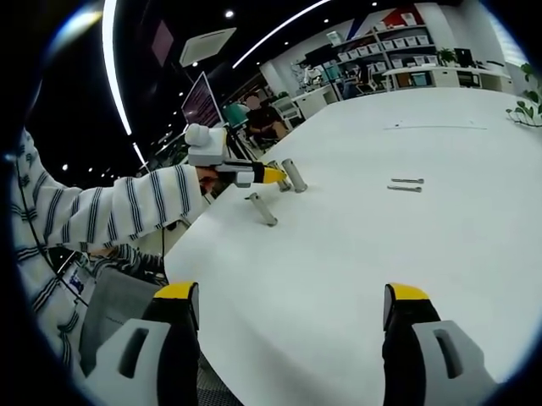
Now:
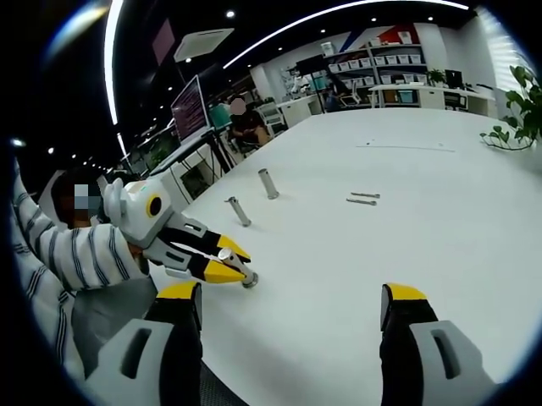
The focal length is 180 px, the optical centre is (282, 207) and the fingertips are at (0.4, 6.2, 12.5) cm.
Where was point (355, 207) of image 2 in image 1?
[397, 195]
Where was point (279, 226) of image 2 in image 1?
[311, 223]
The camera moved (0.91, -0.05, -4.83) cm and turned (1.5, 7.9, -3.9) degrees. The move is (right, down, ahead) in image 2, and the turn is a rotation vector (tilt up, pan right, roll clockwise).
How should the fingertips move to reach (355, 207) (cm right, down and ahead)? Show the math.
Same point in image 1: (397, 195)
Lens distortion: too large to triangulate
Estimated depth ≈ 27.5 cm
Right of the camera ≈ 11.8 cm
Down from the camera ≈ 0.1 cm
Offset = (right, down, depth) - fingertips = (11.8, 0.1, 27.5) - (0.4, 6.2, 12.5) = (11.4, -6.1, 15.0) cm
Between the fingers? no
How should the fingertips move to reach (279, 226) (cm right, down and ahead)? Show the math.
Same point in image 1: (311, 223)
Lens distortion: small
Corrected for the turn = (311, 223) rotated by (-1.5, -7.9, 3.9) degrees = (285, 229)
Parallax in x = 285 - 279 = 6 px, too small to triangulate
Estimated depth ≈ 30.5 cm
Right of the camera = (x - centre x) × depth / focal length = (279 - 282) × 30.5 / 180 = -0.5 cm
Down from the camera = (y - centre y) × depth / focal length = (226 - 207) × 30.5 / 180 = 3.2 cm
Offset = (right, down, depth) - fingertips = (-0.5, 3.2, 30.5) - (0.4, 6.2, 12.5) = (-0.9, -3.0, 18.0) cm
Between the fingers? no
